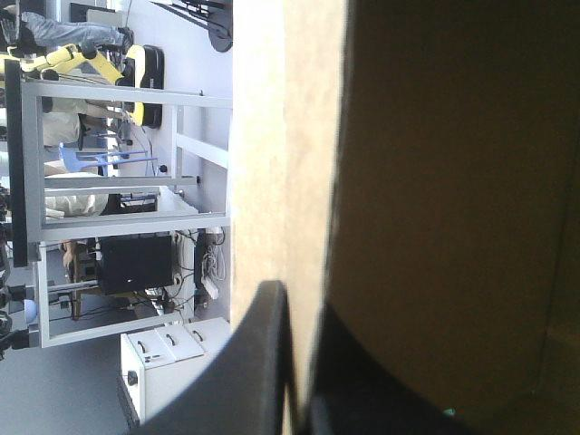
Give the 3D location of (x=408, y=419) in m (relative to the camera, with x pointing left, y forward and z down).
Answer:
(-0.016, 0.060, 0.030)

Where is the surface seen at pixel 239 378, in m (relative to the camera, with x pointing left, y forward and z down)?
(0.008, 0.074, 0.030)

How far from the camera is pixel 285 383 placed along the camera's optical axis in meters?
0.092

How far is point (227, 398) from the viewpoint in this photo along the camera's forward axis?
0.222 feet

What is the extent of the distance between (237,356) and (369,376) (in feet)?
0.077

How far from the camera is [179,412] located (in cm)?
6.4

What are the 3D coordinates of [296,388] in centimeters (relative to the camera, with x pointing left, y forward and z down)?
(-0.2, 8.5, 3.6)

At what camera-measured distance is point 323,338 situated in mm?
86

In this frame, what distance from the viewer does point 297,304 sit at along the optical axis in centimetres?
9.0

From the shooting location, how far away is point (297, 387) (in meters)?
0.085

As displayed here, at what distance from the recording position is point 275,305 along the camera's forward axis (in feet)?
0.328

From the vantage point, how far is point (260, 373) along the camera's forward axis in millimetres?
75

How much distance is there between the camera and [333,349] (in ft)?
0.271
